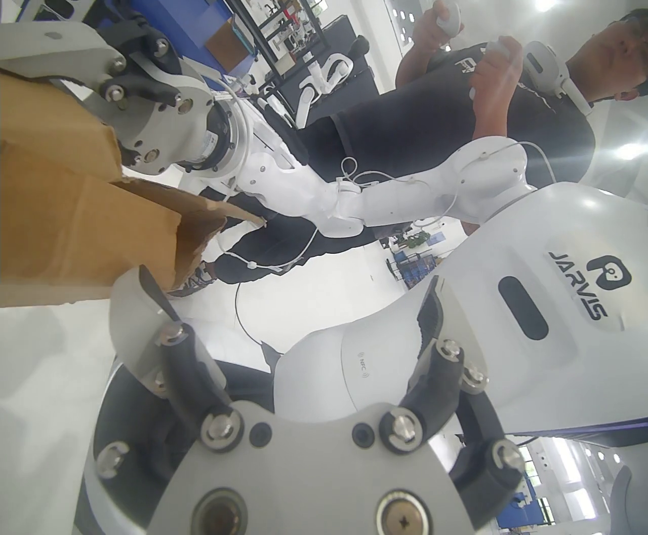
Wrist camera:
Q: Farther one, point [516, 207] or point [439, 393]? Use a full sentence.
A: Out of point [516, 207] and point [439, 393], the one further from the camera is point [516, 207].
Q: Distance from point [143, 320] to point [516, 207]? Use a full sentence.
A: Point [143, 320] lies at a distance from point [516, 207] of about 0.386 meters.
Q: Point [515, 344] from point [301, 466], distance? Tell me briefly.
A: Straight-line distance, point [515, 344] to point [301, 466]: 0.287 meters.
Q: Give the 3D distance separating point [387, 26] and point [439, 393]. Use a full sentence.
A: distance from point [387, 26] to point [439, 393] is roughly 7.597 meters
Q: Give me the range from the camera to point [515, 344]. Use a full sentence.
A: From the viewpoint of this photo, point [515, 344] is 0.241 meters away.
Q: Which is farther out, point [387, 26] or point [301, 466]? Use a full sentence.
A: Between point [301, 466] and point [387, 26], the one that lies farther from the camera is point [387, 26].
